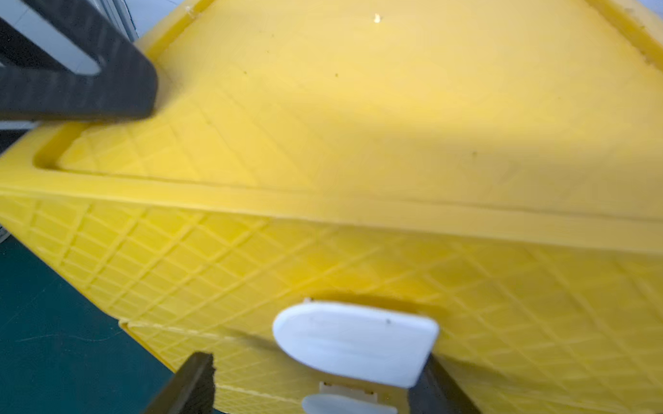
What's the range from the camera to pixel x=180, y=98 in cm? Tell me briefly.
Answer: Pixel x=180, y=98 sits about 9.3 cm away.
Could you estimate how far pixel x=153, y=249 is from the camera in cm? Tell me briefly.
Answer: Pixel x=153, y=249 sits about 7.8 cm away.
What's the z-distance of pixel x=560, y=345 from the camera in cm? Tell me briefly.
Answer: Somewhere near 8.5 cm.
closest to cam between pixel x=432, y=130 and pixel x=208, y=62? Tell me briefly.
Answer: I'd say pixel x=432, y=130.
Given 4.4 cm, is pixel x=521, y=143 nearer the camera than that? Yes or no?
Answer: No.
Let me know the depth of pixel x=277, y=118. Answer in cm. Tell me briefly.
Answer: 8.8 cm or so.
